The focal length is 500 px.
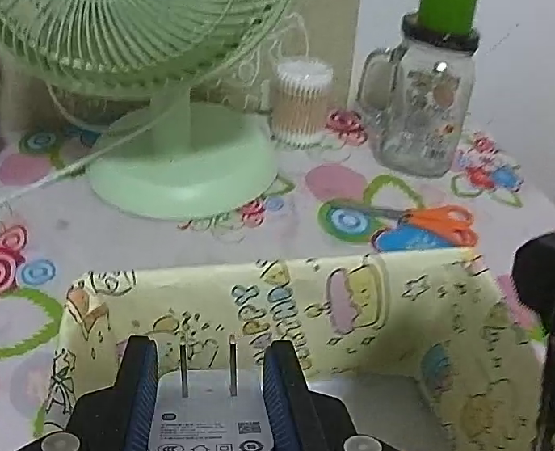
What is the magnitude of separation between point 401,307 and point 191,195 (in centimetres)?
20.8

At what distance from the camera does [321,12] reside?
48.9cm

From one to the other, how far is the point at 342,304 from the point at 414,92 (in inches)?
10.00

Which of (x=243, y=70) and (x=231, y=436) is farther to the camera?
(x=243, y=70)

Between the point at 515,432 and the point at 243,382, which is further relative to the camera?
the point at 515,432

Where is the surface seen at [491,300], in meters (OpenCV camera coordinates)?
(0.102, 0.035, 0.218)

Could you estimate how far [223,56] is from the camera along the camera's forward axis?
0.298m

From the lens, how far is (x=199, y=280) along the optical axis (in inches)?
8.28

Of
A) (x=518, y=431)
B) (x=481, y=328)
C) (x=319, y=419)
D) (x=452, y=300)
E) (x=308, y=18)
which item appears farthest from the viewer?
(x=308, y=18)

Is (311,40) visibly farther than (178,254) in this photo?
Yes

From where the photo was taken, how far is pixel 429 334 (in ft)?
0.856

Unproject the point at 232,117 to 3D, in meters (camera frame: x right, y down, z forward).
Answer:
(-0.042, -0.104, 0.471)

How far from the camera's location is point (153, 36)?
10.24 inches

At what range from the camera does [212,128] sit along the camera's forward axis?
45.2 centimetres

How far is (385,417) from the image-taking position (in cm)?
25.9

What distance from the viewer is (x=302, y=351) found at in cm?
24.9

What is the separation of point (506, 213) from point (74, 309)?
38.8cm

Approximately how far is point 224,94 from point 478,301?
1.250 ft

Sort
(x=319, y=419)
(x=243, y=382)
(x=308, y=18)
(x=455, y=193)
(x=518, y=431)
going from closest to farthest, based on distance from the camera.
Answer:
(x=319, y=419)
(x=243, y=382)
(x=518, y=431)
(x=455, y=193)
(x=308, y=18)

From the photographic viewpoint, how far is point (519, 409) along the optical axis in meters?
0.187

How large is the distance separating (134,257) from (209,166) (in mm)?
105

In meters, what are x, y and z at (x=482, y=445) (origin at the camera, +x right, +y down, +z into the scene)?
(0.102, 0.104, 0.209)

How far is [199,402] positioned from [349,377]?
0.178 meters
